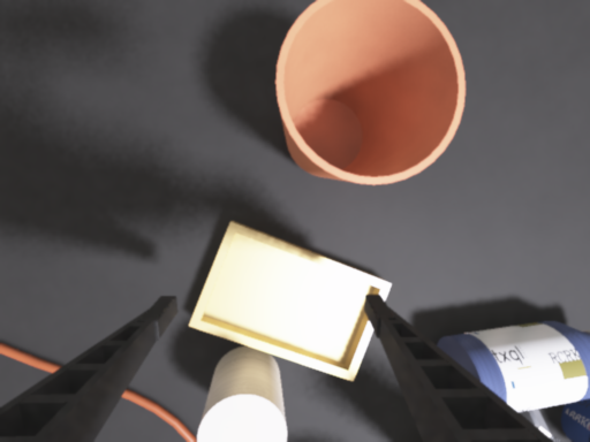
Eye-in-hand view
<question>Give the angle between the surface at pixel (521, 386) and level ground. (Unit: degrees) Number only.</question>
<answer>8</answer>
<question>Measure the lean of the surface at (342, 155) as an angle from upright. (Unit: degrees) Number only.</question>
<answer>90</answer>
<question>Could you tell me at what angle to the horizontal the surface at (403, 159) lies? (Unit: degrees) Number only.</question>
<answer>82</answer>
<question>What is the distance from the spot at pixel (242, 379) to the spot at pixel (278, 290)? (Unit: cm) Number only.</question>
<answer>6</answer>
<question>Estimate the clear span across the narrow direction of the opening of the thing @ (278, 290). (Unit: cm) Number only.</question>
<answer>6</answer>
